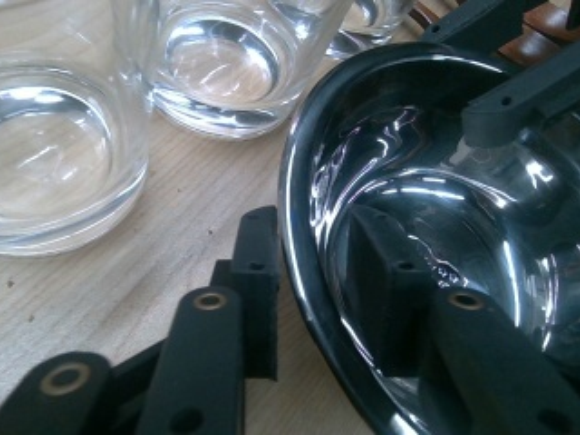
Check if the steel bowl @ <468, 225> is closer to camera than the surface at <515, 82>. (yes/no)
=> No.
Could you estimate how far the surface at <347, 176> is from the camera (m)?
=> 0.121 meters.
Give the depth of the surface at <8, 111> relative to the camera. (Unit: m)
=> 0.119 meters.
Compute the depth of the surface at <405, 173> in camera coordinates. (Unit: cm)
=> 13.9 centimeters.
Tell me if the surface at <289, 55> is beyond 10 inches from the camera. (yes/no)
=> No.
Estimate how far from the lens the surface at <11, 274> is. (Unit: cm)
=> 10.4 centimeters.
